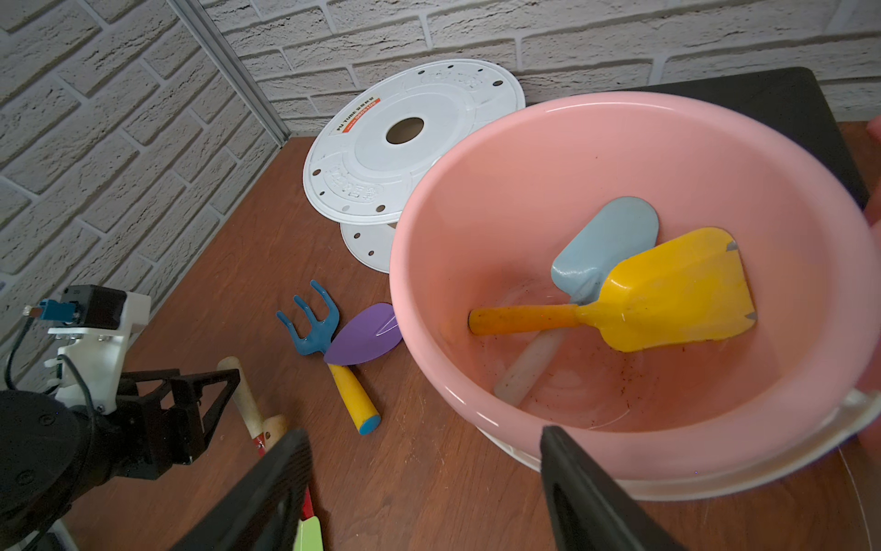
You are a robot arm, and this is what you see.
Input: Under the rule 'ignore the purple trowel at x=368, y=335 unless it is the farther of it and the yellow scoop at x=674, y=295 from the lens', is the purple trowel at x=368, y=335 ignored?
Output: no
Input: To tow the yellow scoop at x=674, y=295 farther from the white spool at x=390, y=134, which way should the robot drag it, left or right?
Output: right
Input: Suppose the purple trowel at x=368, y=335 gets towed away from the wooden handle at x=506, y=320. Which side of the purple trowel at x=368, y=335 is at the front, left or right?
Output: left
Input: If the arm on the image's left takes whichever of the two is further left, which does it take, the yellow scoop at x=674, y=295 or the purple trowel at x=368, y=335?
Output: the purple trowel
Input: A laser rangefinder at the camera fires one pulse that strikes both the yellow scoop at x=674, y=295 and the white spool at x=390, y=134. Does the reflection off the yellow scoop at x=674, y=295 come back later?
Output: no
